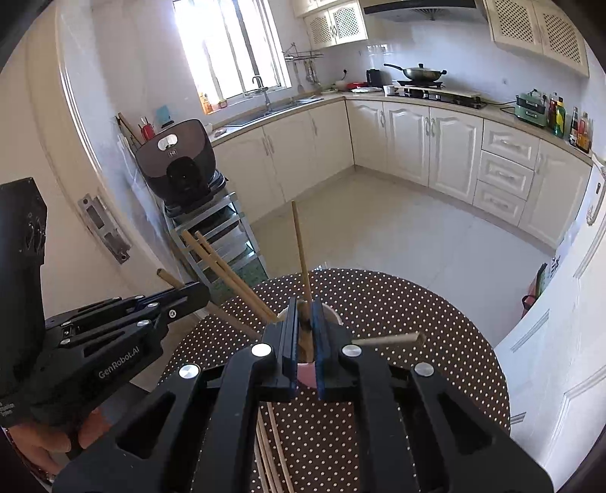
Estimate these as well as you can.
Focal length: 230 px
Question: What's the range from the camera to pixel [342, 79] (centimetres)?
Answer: 212 centimetres

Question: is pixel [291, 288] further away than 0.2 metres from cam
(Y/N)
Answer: Y

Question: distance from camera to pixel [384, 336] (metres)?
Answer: 0.31 metres

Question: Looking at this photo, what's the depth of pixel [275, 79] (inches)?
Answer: 75 inches

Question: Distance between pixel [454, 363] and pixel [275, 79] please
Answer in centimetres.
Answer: 252 centimetres

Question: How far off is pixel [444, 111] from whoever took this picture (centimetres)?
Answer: 113 centimetres

